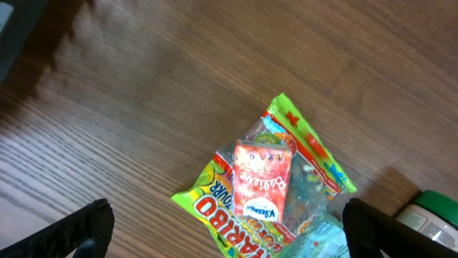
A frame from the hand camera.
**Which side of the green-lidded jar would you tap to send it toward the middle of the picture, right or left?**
Right

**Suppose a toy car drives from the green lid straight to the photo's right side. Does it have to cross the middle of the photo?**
No

